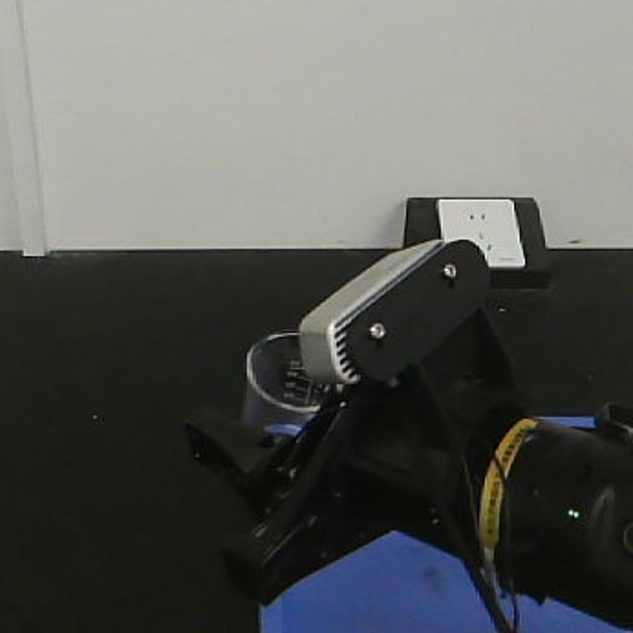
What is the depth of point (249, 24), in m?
0.957
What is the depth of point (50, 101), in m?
0.989
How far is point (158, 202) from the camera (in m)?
1.046
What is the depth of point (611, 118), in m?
1.011
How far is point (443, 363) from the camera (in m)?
0.339
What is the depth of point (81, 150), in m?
1.013
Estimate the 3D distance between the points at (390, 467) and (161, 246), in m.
0.725
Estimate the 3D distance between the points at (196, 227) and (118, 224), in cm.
9.3
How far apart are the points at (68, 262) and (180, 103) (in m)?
0.232
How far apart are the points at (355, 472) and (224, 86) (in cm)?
66.6
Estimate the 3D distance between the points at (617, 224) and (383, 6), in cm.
39.5
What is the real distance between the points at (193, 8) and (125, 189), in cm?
22.6
